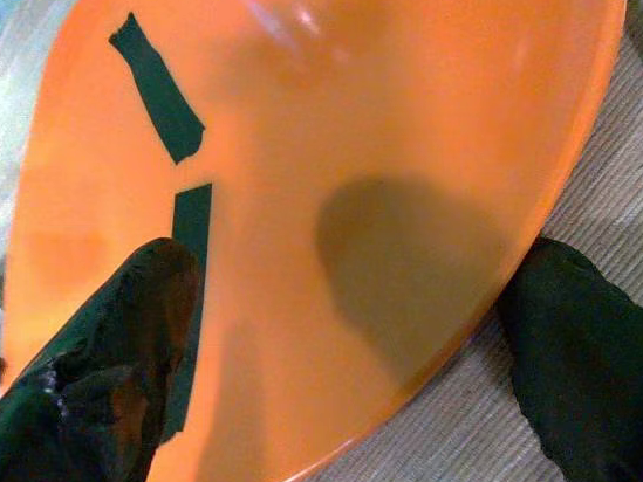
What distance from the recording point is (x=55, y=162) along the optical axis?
0.661 ft

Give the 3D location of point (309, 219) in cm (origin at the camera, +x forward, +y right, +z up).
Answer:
(12.0, -0.3, 0.6)

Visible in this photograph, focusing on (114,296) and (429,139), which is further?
(429,139)

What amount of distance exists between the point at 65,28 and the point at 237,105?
0.12 metres

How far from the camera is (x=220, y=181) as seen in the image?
0.15 meters

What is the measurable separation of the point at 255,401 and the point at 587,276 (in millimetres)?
72

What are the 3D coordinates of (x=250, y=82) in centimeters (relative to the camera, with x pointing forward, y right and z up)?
(15.0, -2.3, 5.1)

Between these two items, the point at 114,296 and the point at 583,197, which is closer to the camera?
the point at 114,296

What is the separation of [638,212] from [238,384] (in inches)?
3.66

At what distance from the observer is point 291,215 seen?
0.408 ft

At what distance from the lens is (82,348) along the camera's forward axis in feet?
0.20

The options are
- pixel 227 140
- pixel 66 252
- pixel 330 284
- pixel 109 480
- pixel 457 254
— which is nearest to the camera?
pixel 109 480

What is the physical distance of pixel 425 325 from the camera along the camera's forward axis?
3.33 inches

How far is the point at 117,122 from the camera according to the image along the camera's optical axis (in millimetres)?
185

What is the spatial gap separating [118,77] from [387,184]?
0.14m

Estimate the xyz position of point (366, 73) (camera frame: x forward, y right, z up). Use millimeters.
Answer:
(122, 12, 44)

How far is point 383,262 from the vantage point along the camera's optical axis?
99 mm

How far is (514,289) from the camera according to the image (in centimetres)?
8.0

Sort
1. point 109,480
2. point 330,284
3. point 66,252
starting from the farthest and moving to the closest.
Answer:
point 66,252, point 330,284, point 109,480

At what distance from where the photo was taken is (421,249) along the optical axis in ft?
0.30

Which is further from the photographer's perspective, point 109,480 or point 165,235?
point 165,235

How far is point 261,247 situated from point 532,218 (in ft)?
0.23

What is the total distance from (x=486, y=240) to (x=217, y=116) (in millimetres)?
103
